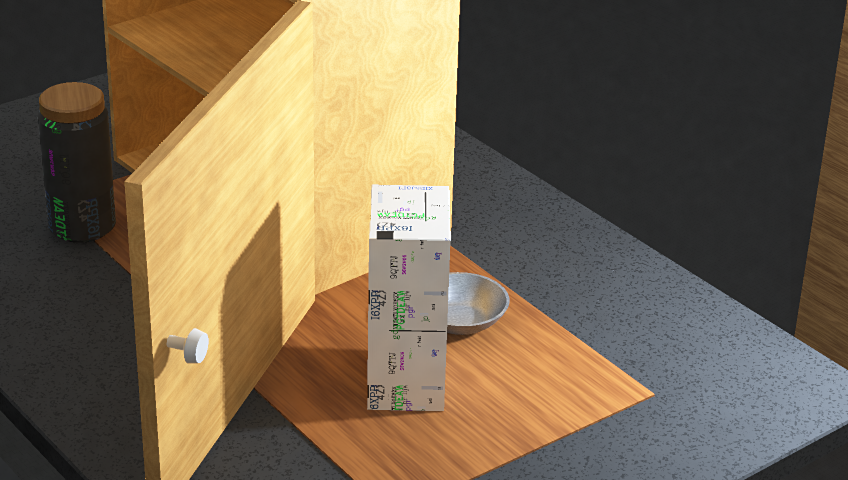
What depth would a depth sensor at the camera report for the box at (408, 297)?
Answer: 1.59 m
What's the distance to pixel (88, 217) from the camera position?
Answer: 1.85 m
How far back from the lens is the bowl at (474, 303)?
Answer: 1.79 m
Find how much deeper pixel (5, 427) is than the jar at (76, 162) in this image.
Answer: 1.20 m
What depth does the camera see pixel (410, 41) at?
Answer: 1.74 m
From the camera, how far is pixel (158, 285)?
Answer: 1.42 m
